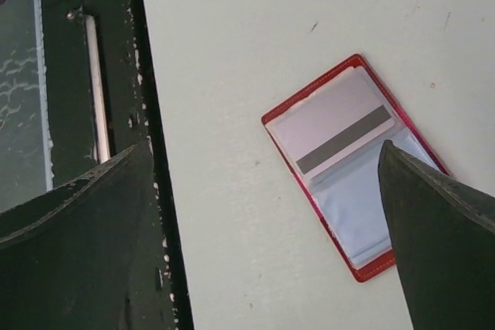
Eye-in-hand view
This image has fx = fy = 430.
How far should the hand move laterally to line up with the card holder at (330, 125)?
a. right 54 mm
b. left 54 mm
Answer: a.
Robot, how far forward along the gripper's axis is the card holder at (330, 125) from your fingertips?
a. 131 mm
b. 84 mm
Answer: a.
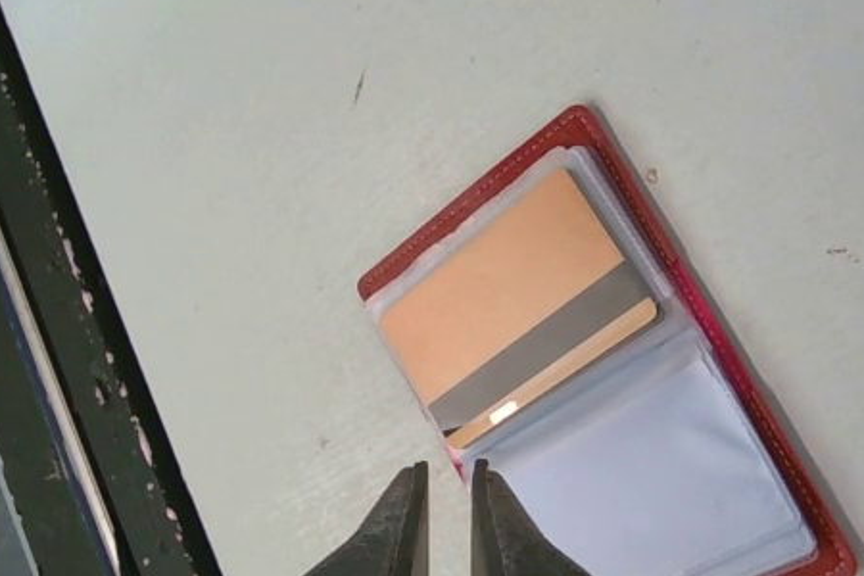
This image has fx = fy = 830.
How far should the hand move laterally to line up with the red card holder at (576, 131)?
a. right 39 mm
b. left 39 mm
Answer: a.
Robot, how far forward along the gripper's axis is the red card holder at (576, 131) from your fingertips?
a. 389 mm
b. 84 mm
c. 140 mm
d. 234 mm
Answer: c.
